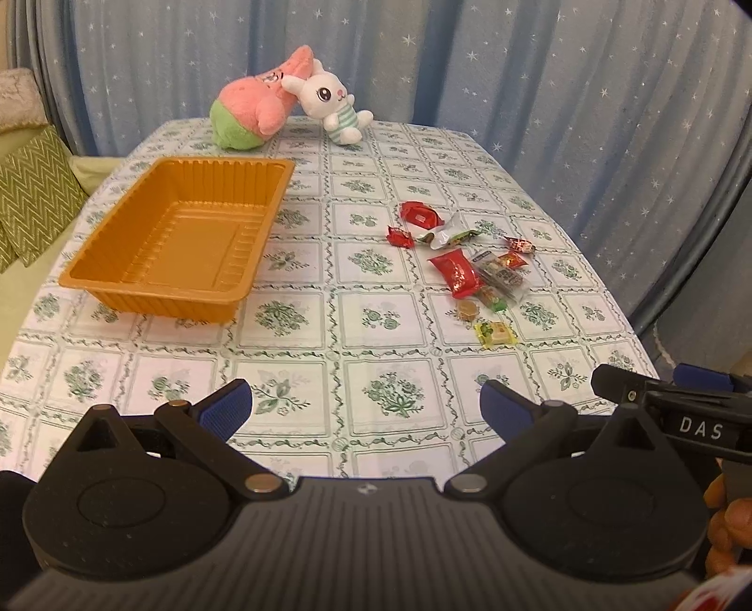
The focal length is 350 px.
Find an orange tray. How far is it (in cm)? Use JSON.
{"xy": [178, 249], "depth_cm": 38.8}
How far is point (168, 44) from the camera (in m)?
0.71
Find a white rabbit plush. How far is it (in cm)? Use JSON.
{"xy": [322, 96], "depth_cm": 56.0}
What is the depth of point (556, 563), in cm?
3.6
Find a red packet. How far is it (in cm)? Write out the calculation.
Position in the image: (455, 268)
Edges: (444, 253), (471, 294)
Size in the image = √((471 − 444)² + (294 − 253)²) = 49 px
Real size ≈ 5.7 cm
Distance = focal length × real size ÷ size in the image = 350 × 5.7 ÷ 49 = 40.7 cm
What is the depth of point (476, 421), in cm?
28.9
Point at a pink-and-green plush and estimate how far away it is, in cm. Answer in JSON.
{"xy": [252, 109], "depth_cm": 51.7}
